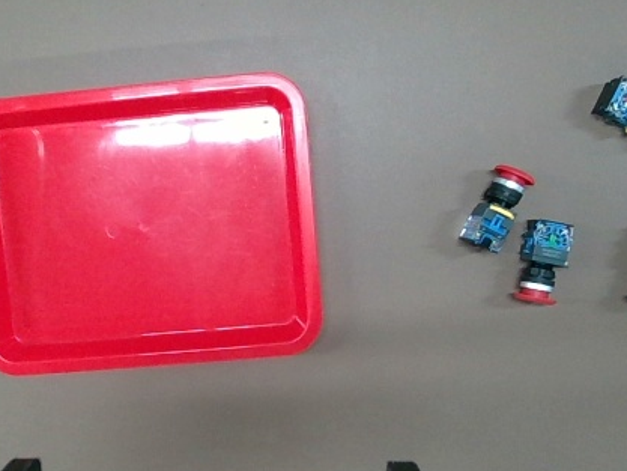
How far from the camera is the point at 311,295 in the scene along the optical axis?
0.550 metres

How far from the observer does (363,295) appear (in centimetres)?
58.1

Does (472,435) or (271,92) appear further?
(472,435)

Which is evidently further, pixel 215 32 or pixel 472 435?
pixel 472 435

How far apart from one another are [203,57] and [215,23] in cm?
3.4

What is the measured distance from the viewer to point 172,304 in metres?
0.570

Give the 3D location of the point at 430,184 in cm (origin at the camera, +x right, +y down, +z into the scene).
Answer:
(11.1, -4.9, 57.7)

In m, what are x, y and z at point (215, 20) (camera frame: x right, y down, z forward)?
(-0.093, -0.204, 0.551)

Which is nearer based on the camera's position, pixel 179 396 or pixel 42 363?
pixel 42 363

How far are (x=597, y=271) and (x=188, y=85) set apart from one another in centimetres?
43.1

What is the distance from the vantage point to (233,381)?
57.8 centimetres

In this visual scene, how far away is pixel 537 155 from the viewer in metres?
0.582

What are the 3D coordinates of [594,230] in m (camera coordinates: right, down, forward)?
(0.269, -0.004, 0.591)

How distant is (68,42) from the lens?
1.780 ft

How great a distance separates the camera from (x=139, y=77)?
21.64 inches

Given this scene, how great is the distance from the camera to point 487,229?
55.3cm

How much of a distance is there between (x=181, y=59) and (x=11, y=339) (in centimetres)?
32.5

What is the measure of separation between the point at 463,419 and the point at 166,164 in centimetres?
38.9

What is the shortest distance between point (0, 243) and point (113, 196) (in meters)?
0.124

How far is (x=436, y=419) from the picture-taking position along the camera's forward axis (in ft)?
1.949

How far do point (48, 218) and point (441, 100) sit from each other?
399mm
